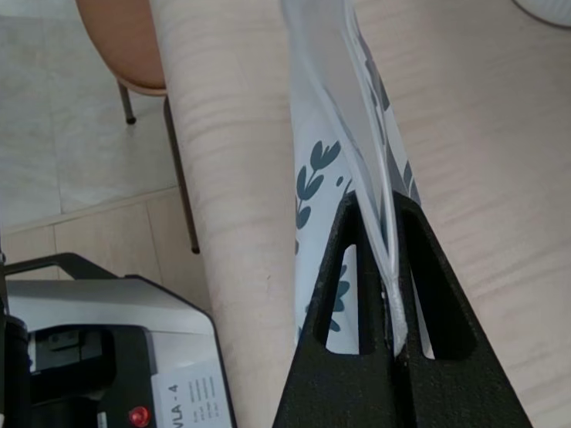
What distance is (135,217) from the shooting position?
47.34 inches

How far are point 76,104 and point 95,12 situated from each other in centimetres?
61.8

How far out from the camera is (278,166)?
0.972ft

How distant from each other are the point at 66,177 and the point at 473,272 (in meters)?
1.193

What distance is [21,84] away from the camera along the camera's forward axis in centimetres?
143.6

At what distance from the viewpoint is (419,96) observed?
0.321 meters

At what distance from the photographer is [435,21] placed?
13.98 inches

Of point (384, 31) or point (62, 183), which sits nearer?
point (384, 31)

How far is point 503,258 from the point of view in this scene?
10.44 inches

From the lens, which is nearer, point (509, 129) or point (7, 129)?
point (509, 129)

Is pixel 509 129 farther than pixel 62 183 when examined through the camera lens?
No

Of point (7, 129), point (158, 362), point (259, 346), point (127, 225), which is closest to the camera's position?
point (259, 346)

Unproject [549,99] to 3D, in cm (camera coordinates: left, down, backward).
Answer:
(-17.9, -7.8, -32.0)

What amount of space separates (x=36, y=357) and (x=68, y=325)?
0.072 metres

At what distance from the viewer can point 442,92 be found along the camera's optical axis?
12.72 inches

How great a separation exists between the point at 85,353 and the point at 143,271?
1.103ft

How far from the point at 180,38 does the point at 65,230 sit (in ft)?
3.115

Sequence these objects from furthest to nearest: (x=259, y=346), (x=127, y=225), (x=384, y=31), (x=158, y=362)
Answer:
(x=127, y=225) > (x=158, y=362) > (x=384, y=31) > (x=259, y=346)

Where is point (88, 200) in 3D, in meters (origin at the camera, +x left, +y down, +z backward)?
(0.459, -0.032, -1.233)

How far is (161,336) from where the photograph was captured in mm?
777

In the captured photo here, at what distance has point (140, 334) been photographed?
30.74 inches

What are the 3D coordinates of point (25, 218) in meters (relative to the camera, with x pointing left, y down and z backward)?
(0.594, 0.011, -1.218)

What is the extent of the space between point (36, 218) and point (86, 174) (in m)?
0.151
